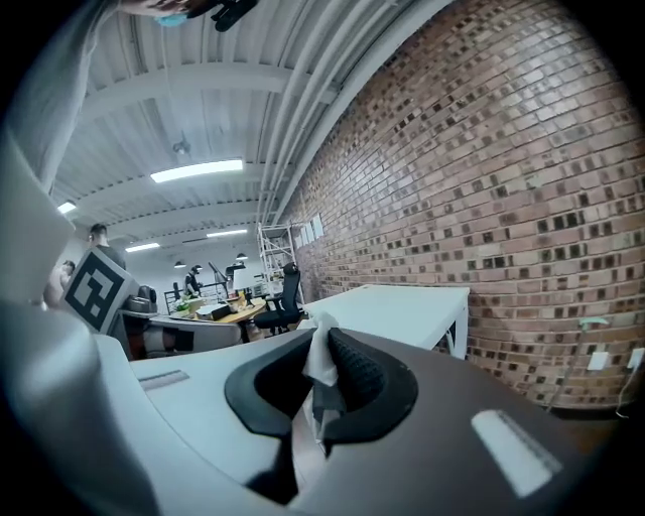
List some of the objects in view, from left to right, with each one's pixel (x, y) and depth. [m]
wooden desk: [242, 317]; 1.042 m
white metal shelving rack: [275, 243]; 3.572 m
black office chair: [286, 311]; 1.903 m

